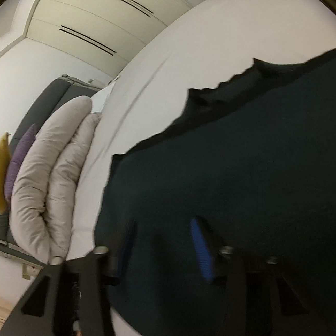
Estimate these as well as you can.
Query: Kindly provide the distance between the surface at x=256, y=73 and the grey headboard seen at x=43, y=104. Report lengths in centimetres.
Result: I get 180.2 cm.
Query: Is the grey headboard seen at x=43, y=104 located more distant from the camera compared to the surface at x=59, y=149? Reply YES or NO.
Result: YES
Query: Looking at this photo, what's the depth of the surface at x=256, y=73? Report lengths in centimetres.
Result: Looks like 12.8 cm.
Query: Which sits further from the lens, the surface at x=111, y=83 or the surface at x=31, y=201?
Result: The surface at x=111, y=83 sits farther back.
Query: Is it more than 24 cm from the camera to the surface at x=137, y=81? Reply YES or NO.
Result: YES
Query: Which of the two, the surface at x=66, y=91 or the surface at x=147, y=133, is further from the camera?
Result: The surface at x=66, y=91 is further.
Query: what's the real distance the surface at x=137, y=81 to the surface at x=111, y=83
Report lengths in centimetres.
Result: It comes to 96.6 cm.
